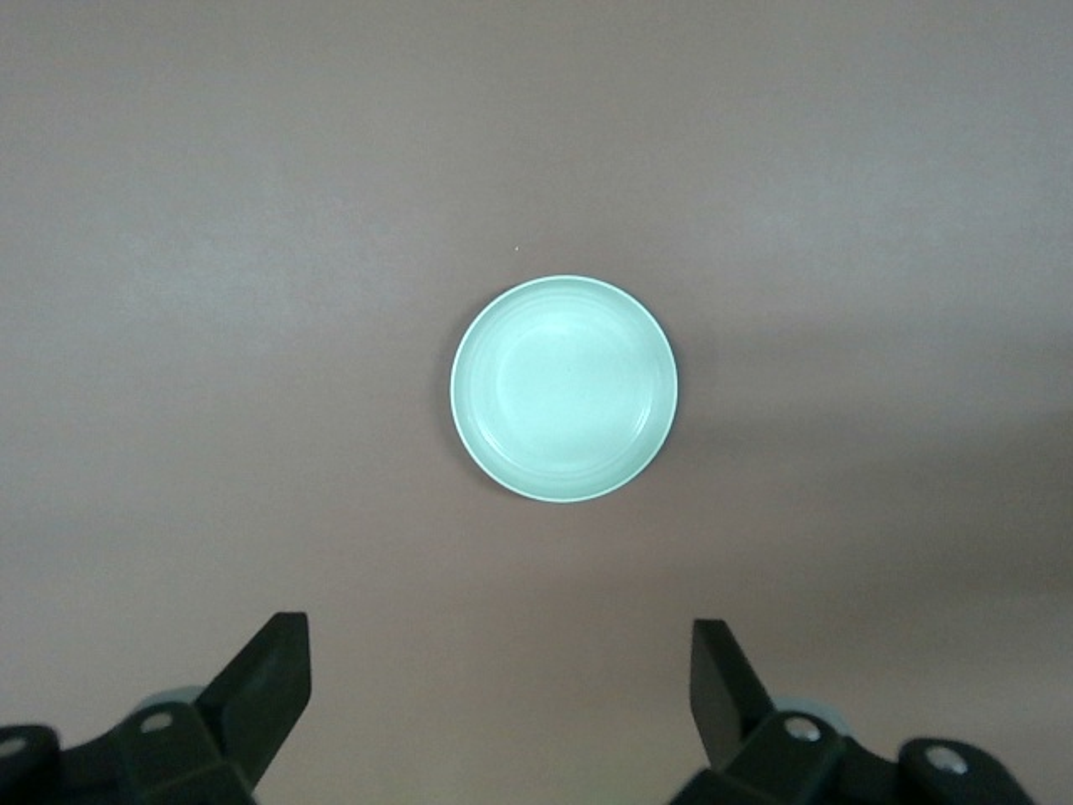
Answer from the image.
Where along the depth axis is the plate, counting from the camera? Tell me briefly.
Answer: The z-distance from the camera to the plate is 53.7 centimetres.
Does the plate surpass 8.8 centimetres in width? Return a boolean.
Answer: true
